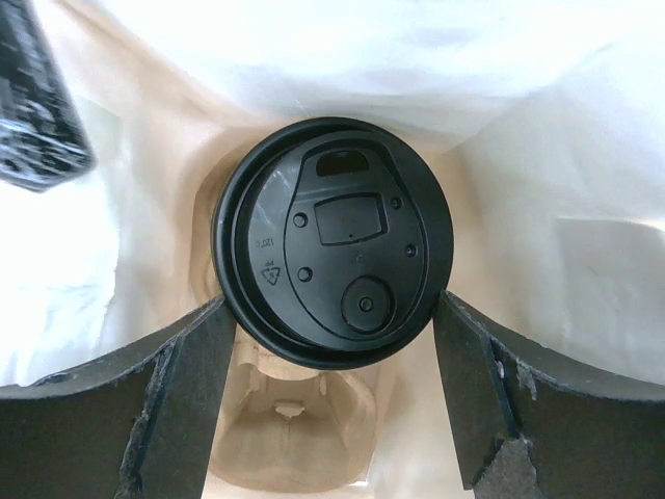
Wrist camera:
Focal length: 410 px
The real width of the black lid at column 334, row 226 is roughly 8 centimeters.
